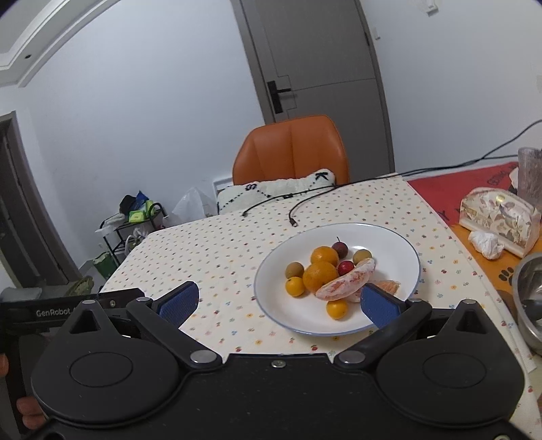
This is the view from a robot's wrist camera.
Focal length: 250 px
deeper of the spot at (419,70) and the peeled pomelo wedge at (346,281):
spot at (419,70)
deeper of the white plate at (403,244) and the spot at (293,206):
spot at (293,206)
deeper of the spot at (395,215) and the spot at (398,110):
spot at (398,110)
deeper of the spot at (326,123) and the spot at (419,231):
spot at (326,123)
